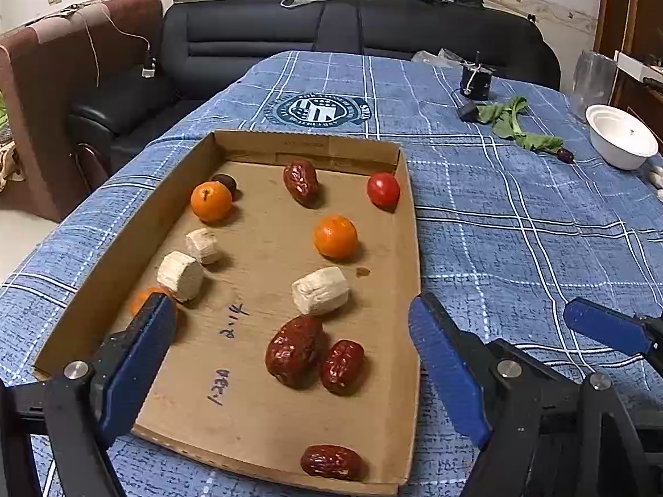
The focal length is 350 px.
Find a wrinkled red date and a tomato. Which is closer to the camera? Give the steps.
Wrinkled red date: at (330, 461), depth ≈ 13.1 cm
Tomato: at (384, 191), depth ≈ 30.2 cm
Comparison: 13.1 < 30.2
Answer: wrinkled red date
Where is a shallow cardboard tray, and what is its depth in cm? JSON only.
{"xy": [252, 425], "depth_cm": 16.1}
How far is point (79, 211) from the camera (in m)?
0.31
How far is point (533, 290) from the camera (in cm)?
22.6
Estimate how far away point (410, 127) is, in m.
0.43
